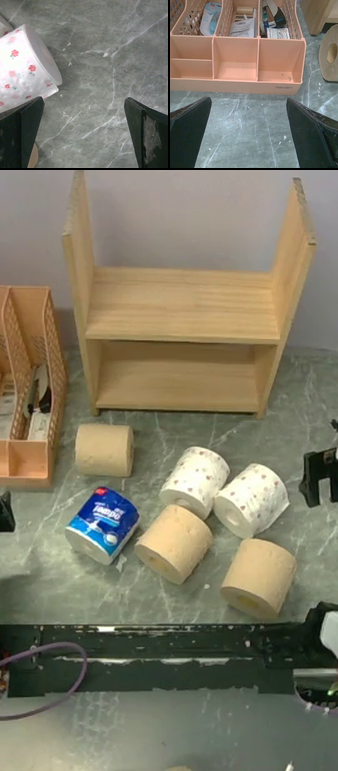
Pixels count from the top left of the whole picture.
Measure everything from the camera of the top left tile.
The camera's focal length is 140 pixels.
(1) How much distance separates the camera from the white flowered roll seen at (13, 73)?
Solution: About 0.183 m.
(2) Tell me the sideways distance I'd have to cover to line up with the white flowered roll seen at (13, 73).
Solution: 0.099 m left.
